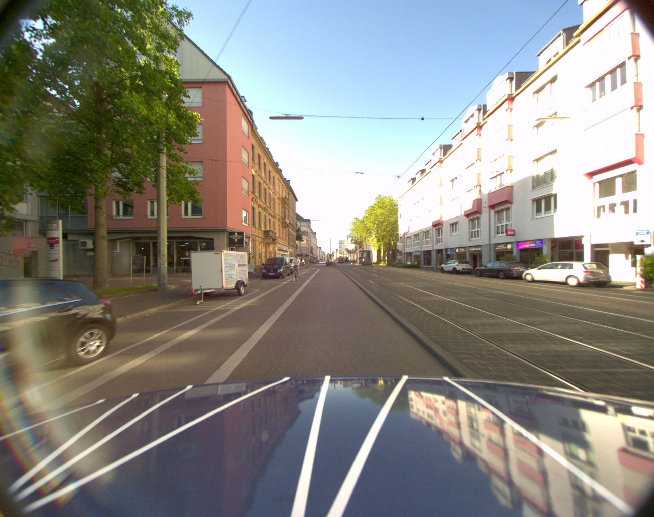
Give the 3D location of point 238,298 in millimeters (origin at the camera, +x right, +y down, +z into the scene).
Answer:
(-4193, 1729, 10701)

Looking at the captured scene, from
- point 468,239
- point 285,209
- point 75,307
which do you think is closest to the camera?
point 75,307

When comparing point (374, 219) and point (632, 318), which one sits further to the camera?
point (374, 219)

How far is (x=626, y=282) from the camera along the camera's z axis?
589 inches

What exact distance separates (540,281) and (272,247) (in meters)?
29.1

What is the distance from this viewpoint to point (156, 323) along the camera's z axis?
6.70 meters

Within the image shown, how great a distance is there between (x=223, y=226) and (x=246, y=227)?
14.3ft

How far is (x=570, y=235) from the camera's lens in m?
15.6

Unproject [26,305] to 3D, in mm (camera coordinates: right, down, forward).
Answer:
(-4131, 601, 3148)

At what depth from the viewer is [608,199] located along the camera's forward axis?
1489 cm

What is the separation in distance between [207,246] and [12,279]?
1216 centimetres

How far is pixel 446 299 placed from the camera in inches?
427

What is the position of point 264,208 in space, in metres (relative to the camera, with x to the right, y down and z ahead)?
(-7.99, -6.58, 28.89)

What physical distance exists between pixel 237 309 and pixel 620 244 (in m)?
20.4

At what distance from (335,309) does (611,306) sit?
42.1 ft

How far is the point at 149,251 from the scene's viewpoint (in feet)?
77.9

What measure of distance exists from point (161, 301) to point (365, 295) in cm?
922

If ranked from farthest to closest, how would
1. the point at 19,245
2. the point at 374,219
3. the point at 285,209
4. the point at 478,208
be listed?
1. the point at 374,219
2. the point at 285,209
3. the point at 478,208
4. the point at 19,245

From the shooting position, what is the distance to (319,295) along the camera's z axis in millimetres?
10600

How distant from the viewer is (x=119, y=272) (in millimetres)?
19192

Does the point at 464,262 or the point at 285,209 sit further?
the point at 285,209

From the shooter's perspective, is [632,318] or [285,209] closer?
[632,318]

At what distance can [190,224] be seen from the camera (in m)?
18.1
